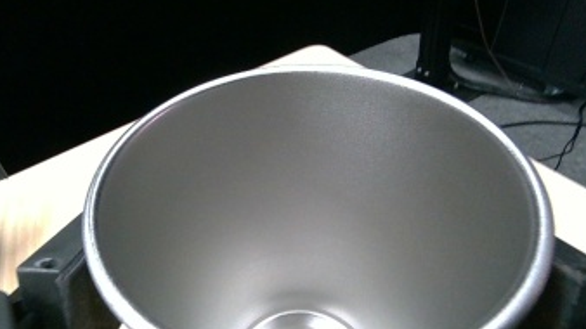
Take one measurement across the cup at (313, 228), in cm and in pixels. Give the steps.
Physical span ≈ 7.6 cm
Endpoints: (82, 228), (552, 228)
Span in pixels = 552 - 82 = 470 px
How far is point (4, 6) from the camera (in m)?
0.723
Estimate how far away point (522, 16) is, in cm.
125.8
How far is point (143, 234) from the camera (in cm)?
7.8
